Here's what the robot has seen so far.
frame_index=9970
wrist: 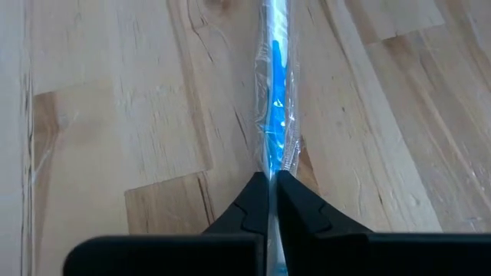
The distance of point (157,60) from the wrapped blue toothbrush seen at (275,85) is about 6.5 cm.
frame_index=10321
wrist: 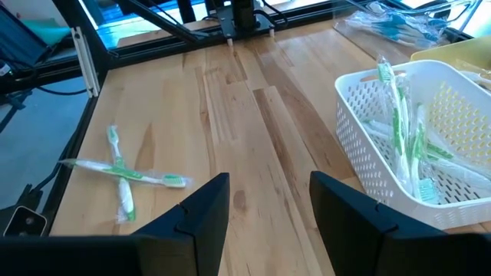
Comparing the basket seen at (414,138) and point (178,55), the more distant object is point (178,55).
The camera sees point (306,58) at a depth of 52.2 cm.
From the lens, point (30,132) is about 171.6 cm away.
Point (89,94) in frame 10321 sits 51.9 cm from the camera.
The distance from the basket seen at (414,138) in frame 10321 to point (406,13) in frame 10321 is 37.2 cm.
